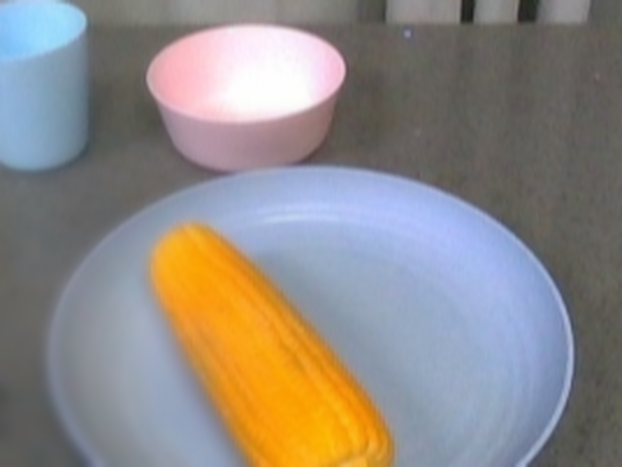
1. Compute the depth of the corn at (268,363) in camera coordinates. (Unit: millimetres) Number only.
360
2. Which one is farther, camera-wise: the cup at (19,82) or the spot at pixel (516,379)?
cup at (19,82)
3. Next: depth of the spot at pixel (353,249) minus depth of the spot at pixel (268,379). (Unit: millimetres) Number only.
125
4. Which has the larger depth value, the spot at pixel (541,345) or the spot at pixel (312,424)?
spot at pixel (541,345)
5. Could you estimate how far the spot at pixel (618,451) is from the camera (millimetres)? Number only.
386
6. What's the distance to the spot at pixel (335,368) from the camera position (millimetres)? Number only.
363
